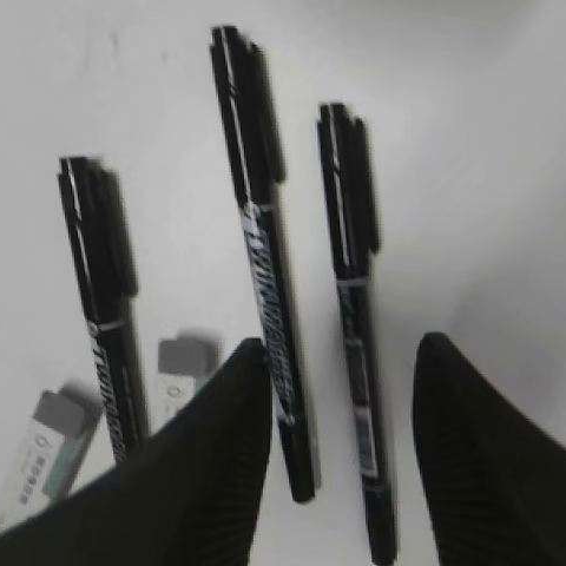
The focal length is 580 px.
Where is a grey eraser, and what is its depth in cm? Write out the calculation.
Position in the image: (183, 356)
Endpoints: (158, 357), (212, 357)
Size in pixels = 212 − 158 = 54 px
Physical size ≈ 1.5 cm
Distance = focal length × physical size / size in pixels = 580 × 1.5 / 54 = 16.1 cm
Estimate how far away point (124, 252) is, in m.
0.17
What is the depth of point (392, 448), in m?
0.17
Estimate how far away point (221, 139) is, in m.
0.16
